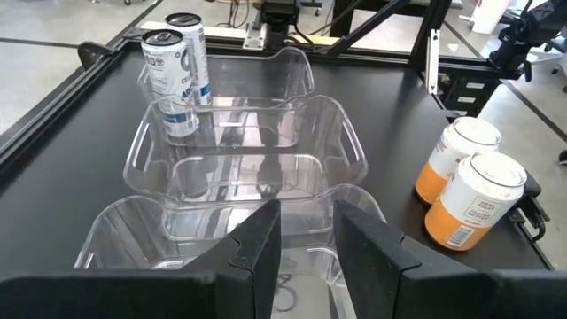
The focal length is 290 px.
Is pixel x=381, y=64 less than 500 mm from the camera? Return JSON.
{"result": false}
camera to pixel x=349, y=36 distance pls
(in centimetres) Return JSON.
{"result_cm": 69.3}
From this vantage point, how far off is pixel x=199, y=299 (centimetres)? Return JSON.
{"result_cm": 3.5}
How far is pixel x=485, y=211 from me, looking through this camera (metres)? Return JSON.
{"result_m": 0.299}
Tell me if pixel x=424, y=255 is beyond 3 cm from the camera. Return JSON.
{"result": true}
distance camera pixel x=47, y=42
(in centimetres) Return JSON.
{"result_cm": 264.2}
